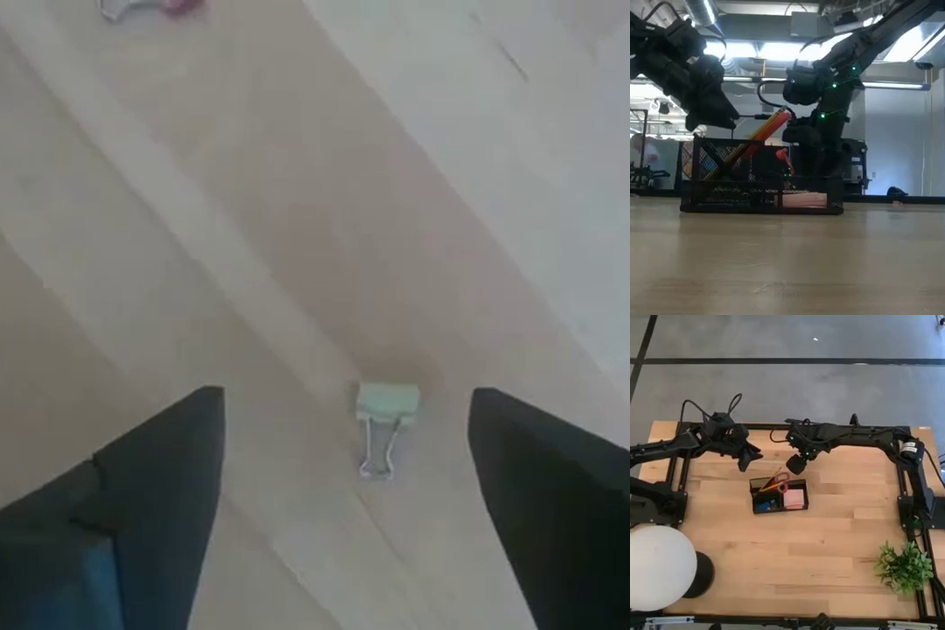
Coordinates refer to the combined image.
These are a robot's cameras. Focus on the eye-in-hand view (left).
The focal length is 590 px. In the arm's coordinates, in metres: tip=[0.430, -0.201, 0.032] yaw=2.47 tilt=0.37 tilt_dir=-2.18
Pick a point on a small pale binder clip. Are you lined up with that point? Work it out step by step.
Small pale binder clip: at (387, 400)
Going straight down, the gripper lands at: (346, 394)
Offset right in the image ≈ 0.010 m
Offset up in the image ≈ -0.001 m
Image right, in the arm's axes = (cos(yaw), sin(yaw)) = (cos(2.47), sin(2.47)) = (-0.783, 0.622)
Image up, in the arm's axes = (-sin(yaw), cos(yaw)) = (-0.622, -0.783)
Move = offset right * image right + offset up * image up = 0.010 * (-0.783, 0.622) + (-0.001) * (-0.622, -0.783) = (-0.007, 0.007) m
New position = tip + move = (0.430, -0.201) + (-0.007, 0.007) = (0.423, -0.194) m
Distance to move = sqrt((-0.007)^2 + 0.007^2) = 0.010 m
Lined up (within 0.02 m)? 0.010 < 0.02, so yes
